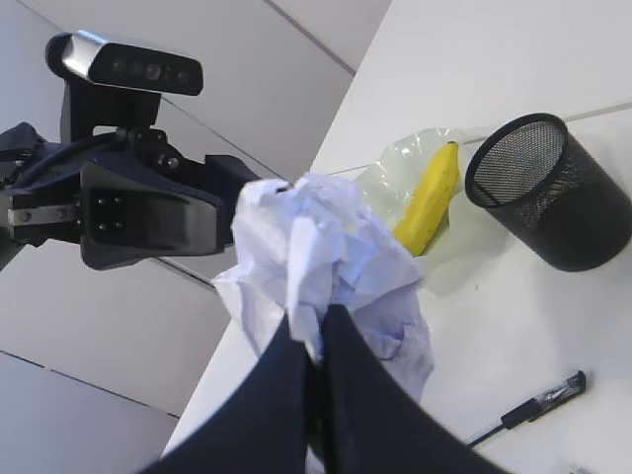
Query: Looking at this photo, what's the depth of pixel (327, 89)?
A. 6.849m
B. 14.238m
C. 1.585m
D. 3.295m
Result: C. 1.585m
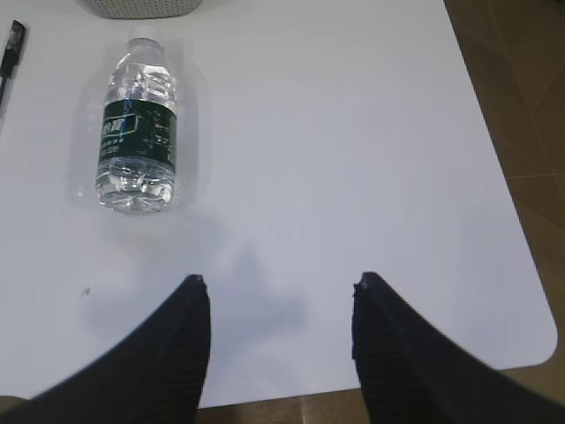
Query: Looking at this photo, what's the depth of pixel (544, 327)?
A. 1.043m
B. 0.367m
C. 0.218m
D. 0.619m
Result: B. 0.367m
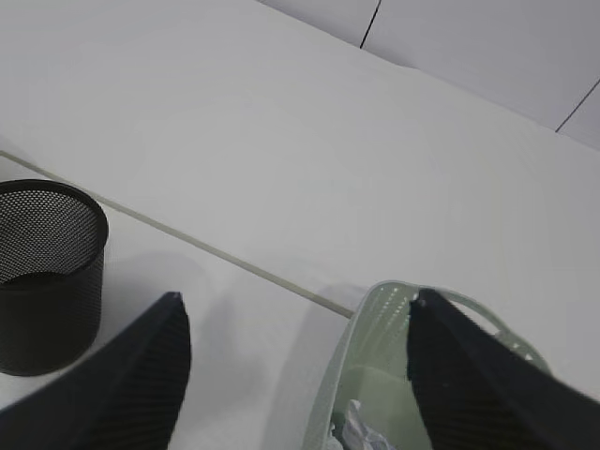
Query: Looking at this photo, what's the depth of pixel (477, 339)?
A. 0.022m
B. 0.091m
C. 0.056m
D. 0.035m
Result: B. 0.091m
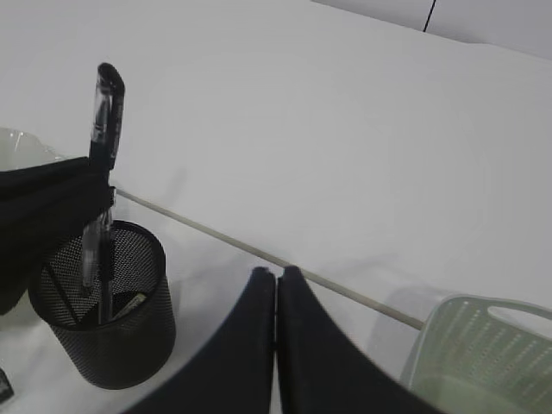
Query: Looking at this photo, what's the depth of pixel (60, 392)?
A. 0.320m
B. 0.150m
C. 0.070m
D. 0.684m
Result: A. 0.320m
